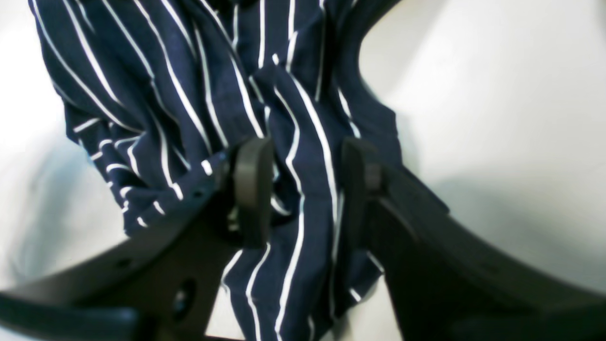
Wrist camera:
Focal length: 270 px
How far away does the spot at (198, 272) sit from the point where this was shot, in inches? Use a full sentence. In this image, the depth of the spot at (198, 272) is roughly 3.0in.
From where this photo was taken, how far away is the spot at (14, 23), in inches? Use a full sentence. In camera coordinates, the spot at (14, 23) has a depth of 13.8in.
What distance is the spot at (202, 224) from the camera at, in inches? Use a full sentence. The distance between the lens and the spot at (202, 224) is 3.0in.
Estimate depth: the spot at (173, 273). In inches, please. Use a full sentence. The spot at (173, 273) lies at roughly 2.5in from the camera.
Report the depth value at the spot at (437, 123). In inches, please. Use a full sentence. In camera coordinates, the spot at (437, 123) has a depth of 7.5in.
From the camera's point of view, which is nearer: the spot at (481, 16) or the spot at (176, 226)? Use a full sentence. Of the spot at (481, 16) and the spot at (176, 226), the camera is closer to the spot at (176, 226).
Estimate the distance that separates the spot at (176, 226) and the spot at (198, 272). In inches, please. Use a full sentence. Taking depth into account, the spot at (176, 226) and the spot at (198, 272) are 0.6in apart.
